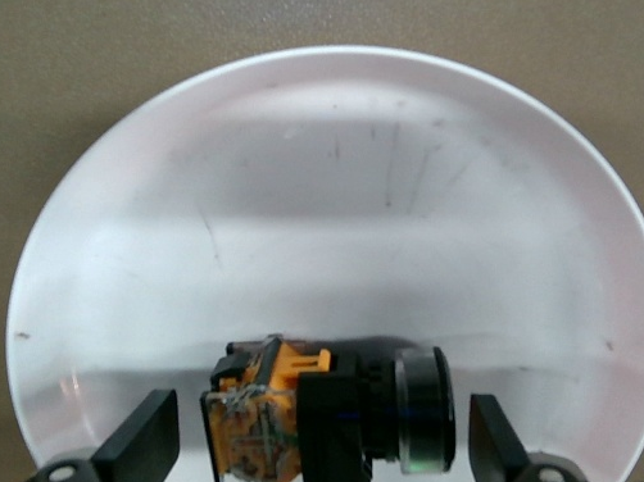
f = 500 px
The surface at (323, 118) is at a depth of 134 mm.
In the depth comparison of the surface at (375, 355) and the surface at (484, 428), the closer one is the surface at (484, 428).
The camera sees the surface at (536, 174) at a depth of 134 mm.
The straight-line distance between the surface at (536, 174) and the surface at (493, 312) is 45 mm.
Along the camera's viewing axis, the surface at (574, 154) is 123 mm out.
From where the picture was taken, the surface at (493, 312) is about 153 mm away.
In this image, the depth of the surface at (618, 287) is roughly 140 mm.
